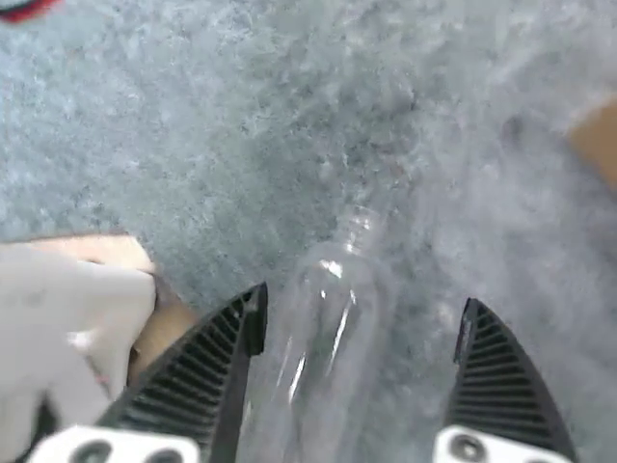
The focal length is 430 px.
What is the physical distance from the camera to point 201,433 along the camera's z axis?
0.084m

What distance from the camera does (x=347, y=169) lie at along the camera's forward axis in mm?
214

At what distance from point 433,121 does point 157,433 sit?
0.593ft

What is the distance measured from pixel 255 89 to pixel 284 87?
0.051 ft

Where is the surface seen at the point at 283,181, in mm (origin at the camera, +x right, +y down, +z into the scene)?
(-17, -25, 217)

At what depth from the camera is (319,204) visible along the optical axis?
21.3 centimetres

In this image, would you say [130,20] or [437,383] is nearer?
[437,383]

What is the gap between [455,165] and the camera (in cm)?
20.6

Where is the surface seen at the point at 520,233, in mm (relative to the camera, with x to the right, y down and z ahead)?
(89, 1, 193)

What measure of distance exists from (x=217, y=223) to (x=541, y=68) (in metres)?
0.175

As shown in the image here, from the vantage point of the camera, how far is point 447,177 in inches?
8.07

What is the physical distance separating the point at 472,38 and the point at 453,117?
4.3 centimetres

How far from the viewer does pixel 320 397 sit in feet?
0.634

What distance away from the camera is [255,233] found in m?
0.215

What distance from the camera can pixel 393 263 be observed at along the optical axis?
0.201m

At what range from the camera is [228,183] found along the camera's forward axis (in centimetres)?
22.2

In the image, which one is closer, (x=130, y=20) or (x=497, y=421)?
(x=497, y=421)

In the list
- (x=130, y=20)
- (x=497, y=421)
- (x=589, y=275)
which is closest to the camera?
(x=497, y=421)

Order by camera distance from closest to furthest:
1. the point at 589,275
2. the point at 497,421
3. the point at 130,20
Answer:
the point at 497,421, the point at 589,275, the point at 130,20

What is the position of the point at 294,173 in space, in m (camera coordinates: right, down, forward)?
(-0.012, -0.030, 0.217)

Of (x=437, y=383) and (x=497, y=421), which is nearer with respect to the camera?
(x=497, y=421)

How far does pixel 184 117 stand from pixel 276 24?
0.230ft

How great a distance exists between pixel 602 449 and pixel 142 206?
235mm
